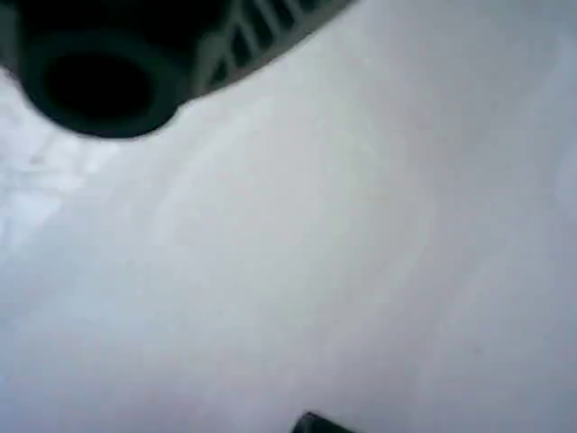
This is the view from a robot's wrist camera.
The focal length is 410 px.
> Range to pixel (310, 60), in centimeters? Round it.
19 cm
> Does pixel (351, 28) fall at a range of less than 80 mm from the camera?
no
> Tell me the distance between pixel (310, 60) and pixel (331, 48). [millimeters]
11 mm
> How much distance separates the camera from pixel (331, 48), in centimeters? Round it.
19 cm
